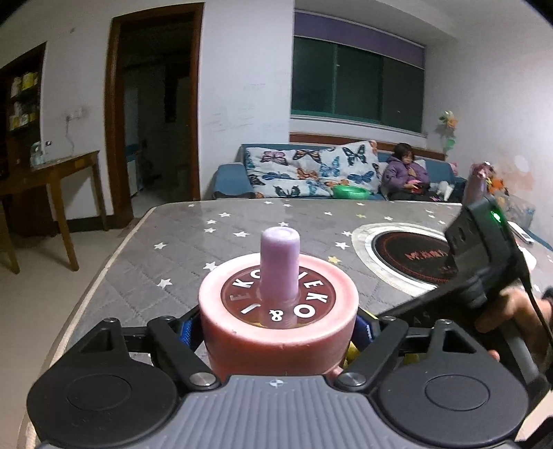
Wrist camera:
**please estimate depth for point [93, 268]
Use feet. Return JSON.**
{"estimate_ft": 4.9}

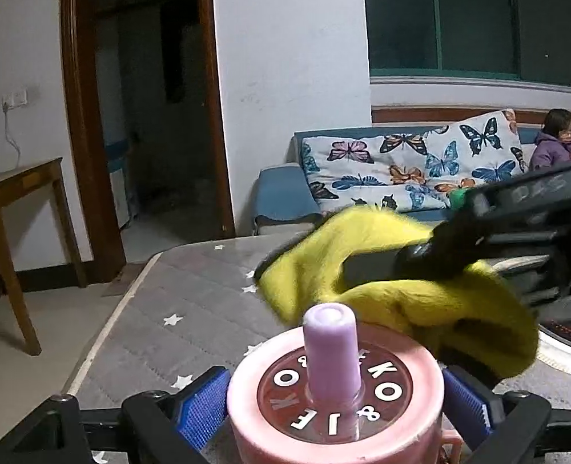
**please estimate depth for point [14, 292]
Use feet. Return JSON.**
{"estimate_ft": 5.0}

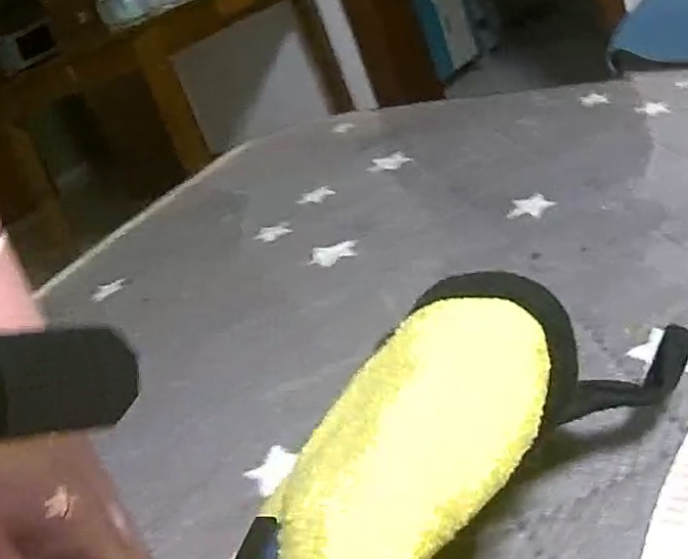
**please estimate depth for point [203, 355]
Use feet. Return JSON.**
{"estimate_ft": 1.1}

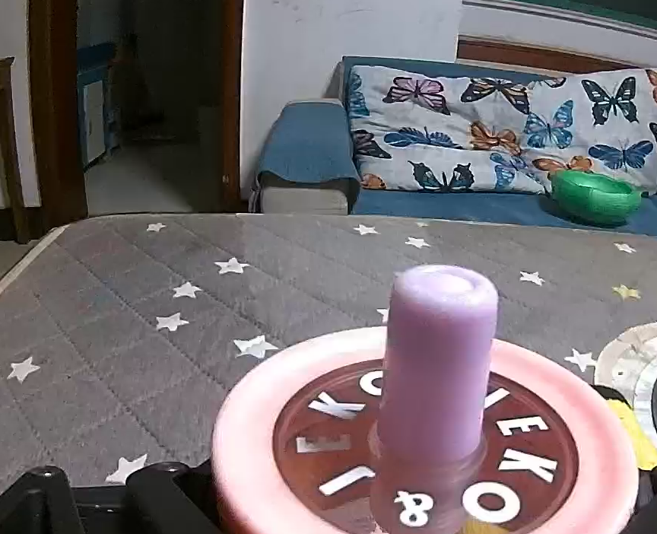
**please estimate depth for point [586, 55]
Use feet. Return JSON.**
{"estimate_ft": 6.7}

